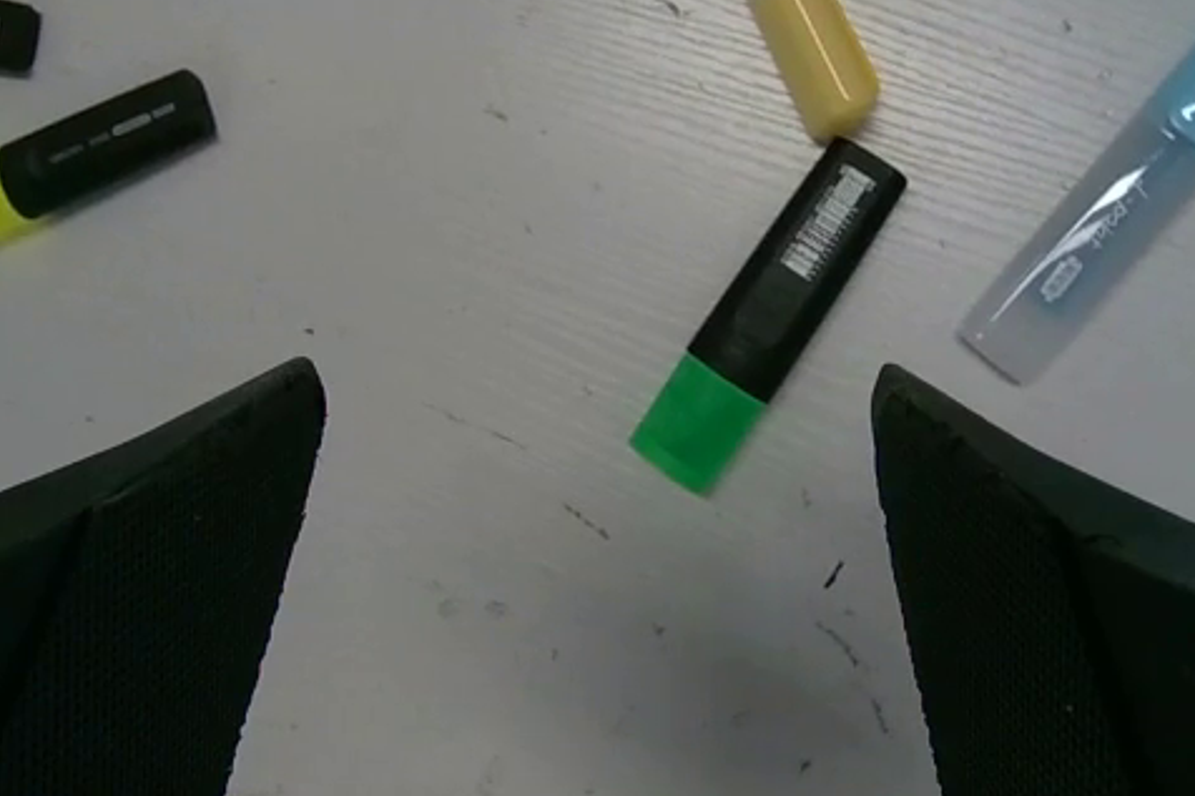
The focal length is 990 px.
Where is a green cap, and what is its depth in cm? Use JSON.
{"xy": [699, 418], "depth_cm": 27.3}
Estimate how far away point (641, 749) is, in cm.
28.8
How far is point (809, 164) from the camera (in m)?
0.28
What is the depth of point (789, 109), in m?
0.28
